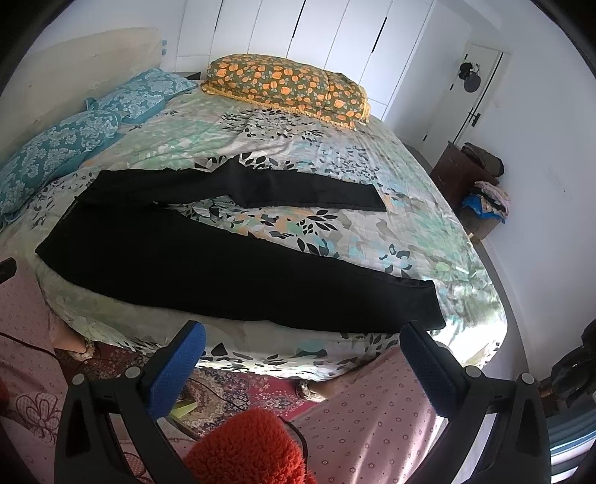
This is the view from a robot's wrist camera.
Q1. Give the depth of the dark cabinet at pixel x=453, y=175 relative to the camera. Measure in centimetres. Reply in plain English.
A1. The camera is separated from the dark cabinet at pixel x=453, y=175 by 166.2 cm.

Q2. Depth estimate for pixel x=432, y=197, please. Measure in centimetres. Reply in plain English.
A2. Pixel x=432, y=197 is at a depth of 84.4 cm.

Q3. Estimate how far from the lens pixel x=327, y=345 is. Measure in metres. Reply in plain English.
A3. From the lens, pixel x=327, y=345 is about 0.366 m away.

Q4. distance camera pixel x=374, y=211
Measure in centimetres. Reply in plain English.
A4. Measured from the camera, pixel x=374, y=211 is 65.8 cm away.

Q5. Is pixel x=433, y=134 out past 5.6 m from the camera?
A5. Nope.

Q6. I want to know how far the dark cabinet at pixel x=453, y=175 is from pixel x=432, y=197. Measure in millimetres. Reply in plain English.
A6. The vector from the dark cabinet at pixel x=453, y=175 to pixel x=432, y=197 has a length of 1250 mm.

